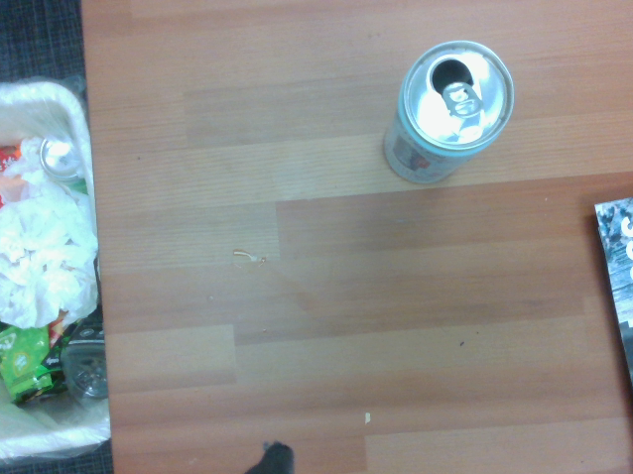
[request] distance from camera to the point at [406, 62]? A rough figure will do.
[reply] 44 cm
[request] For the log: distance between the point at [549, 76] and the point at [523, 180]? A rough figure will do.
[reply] 8 cm
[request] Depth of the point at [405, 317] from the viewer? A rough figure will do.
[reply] 43 cm
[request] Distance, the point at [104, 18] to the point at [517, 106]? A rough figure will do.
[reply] 31 cm
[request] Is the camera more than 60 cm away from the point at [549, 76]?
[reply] Nope
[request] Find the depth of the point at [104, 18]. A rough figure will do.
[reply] 45 cm
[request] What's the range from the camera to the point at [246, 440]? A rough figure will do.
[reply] 43 cm
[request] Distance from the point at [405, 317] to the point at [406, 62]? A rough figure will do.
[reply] 19 cm
